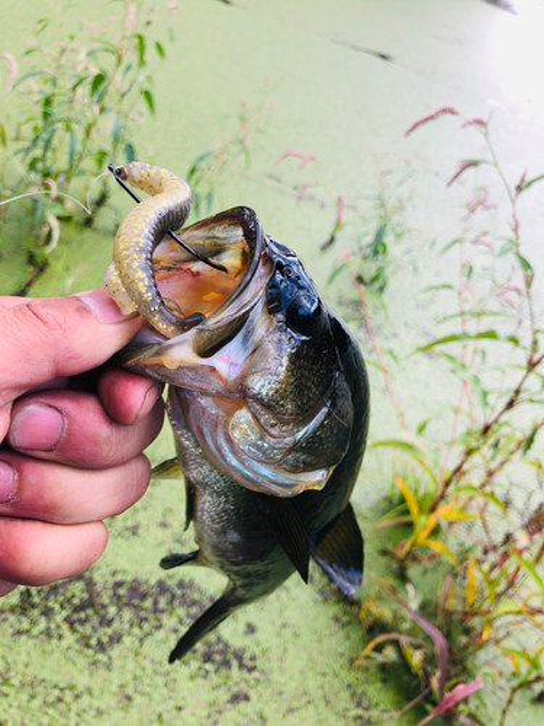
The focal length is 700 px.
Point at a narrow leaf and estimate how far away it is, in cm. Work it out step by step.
Pixel: (428, 632)
Edge pixels: (380, 578), (447, 674)
Span in the image = √((447 - 380)² + (674 - 578)²) = 117 px
Real span ≈ 7.5 cm
Depth = focal length × real span / span in the image = 700 × 7.5 / 117 = 44.9 cm
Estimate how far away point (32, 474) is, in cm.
28.8
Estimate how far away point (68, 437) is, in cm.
28.0
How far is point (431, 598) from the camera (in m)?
0.56
